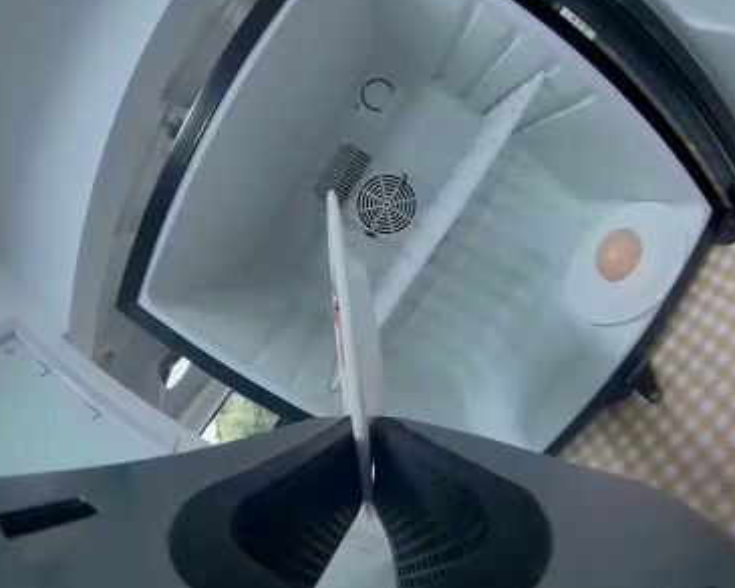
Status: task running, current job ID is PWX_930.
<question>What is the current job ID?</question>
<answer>PWX_930</answer>
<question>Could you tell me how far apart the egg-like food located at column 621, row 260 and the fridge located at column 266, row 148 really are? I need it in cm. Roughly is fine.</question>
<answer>Around 39 centimetres.</answer>
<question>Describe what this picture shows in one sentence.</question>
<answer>A gripper holds a thin white object over the inside of a small fridge, where a brown egg sits on a white plate to the right of a divider.</answer>
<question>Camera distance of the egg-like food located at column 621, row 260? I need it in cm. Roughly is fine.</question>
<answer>Around 27 centimetres.</answer>
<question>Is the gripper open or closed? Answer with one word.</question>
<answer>Closed</answer>
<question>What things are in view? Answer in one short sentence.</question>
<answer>An egg on a white plate, a small fridge with a divider and a fan grille, a thin white object in a gripper, and a checked cloth.</answer>
